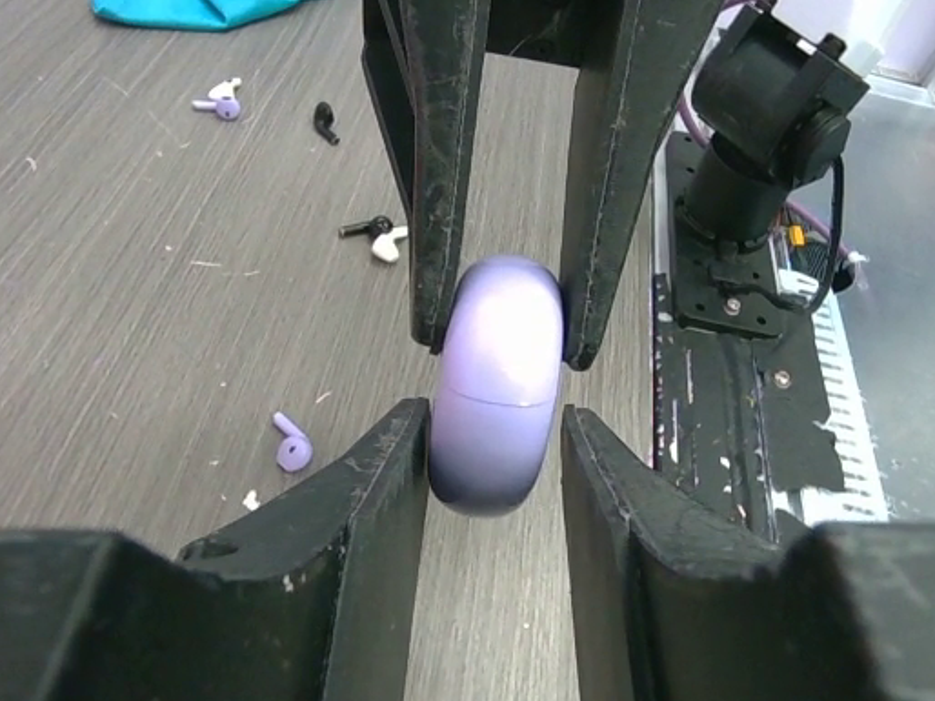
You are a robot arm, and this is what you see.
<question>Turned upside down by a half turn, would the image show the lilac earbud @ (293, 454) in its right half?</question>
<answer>yes</answer>
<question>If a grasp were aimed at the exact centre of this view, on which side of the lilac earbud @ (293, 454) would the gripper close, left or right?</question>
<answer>right</answer>
